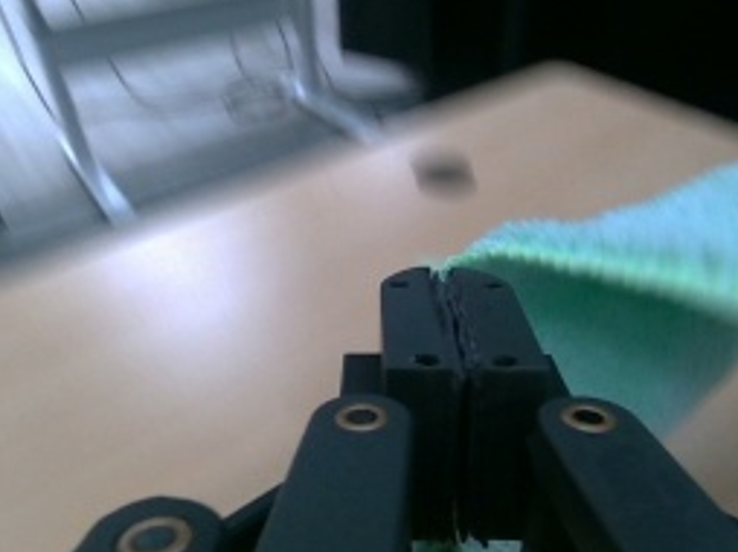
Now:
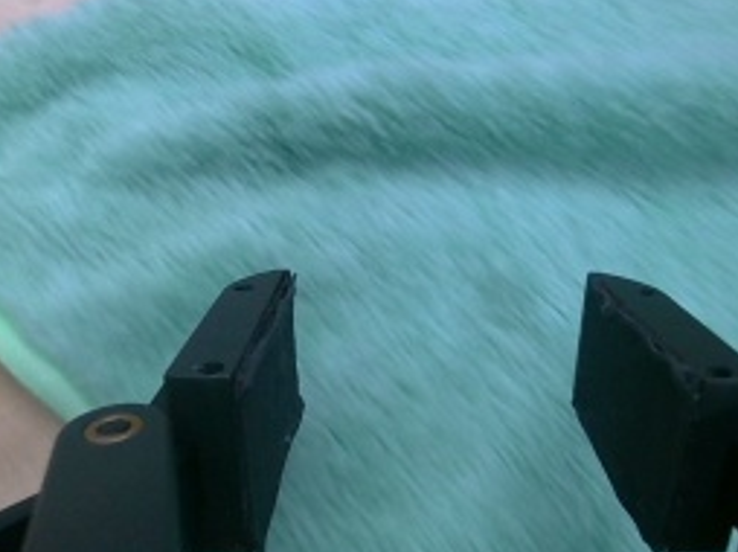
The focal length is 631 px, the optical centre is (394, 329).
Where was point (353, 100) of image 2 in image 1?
hidden
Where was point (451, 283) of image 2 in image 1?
out of view
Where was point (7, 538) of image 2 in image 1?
on the gripper
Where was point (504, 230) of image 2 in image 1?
hidden
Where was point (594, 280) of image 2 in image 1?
on the gripper
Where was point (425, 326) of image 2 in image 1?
out of view
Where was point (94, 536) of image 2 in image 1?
on the gripper
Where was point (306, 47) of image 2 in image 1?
hidden
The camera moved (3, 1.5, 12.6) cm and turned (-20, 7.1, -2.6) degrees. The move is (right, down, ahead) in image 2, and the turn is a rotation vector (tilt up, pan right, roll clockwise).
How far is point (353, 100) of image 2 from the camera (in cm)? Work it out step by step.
Match in image 1: hidden, so can't triangulate
Depth by eye ≈ 15.9 cm
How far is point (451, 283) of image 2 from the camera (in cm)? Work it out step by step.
Match in image 1: out of view, so can't triangulate
Depth by eye ≈ 13.9 cm
